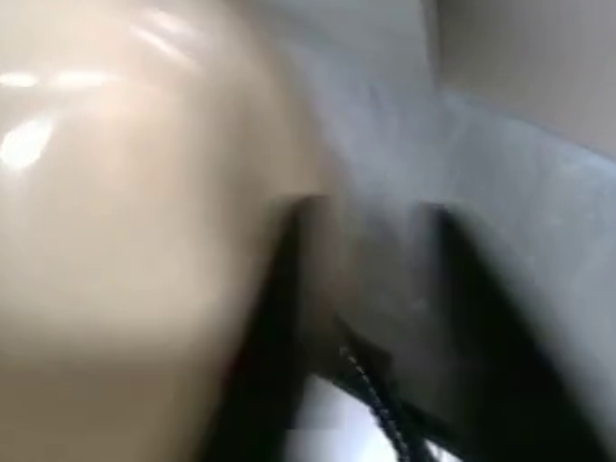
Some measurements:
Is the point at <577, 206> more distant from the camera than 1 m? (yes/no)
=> No
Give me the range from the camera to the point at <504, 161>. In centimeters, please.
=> Maybe 63.5 cm.
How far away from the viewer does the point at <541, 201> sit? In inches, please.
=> It's about 24.5 in away.
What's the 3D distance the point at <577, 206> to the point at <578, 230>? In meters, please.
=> Somewhere around 0.025 m.
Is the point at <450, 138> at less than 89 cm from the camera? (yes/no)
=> Yes
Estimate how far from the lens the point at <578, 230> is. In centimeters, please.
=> It's about 61.1 cm away.
